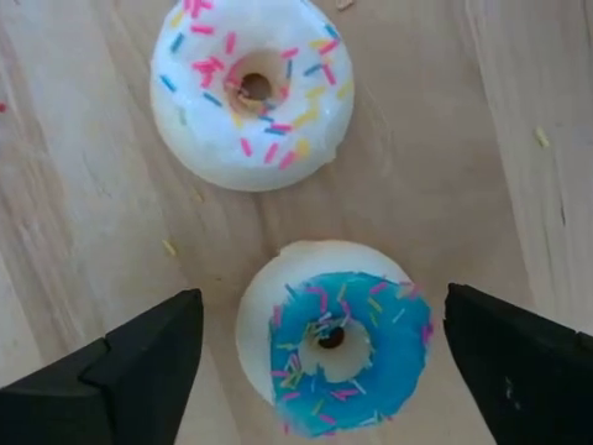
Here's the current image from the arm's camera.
### Give me the depth of point (567,315). [cm] Digits only.
12.0

### Give the pixel coordinates of a tiny white-pink donut.
(253,90)

### what is distance of point (232,153) to the camera
[cm] Digits only.
9.1

### Work out how far the tiny blue donut is from the camera's viewpoint. [cm] Digits only.
10.6

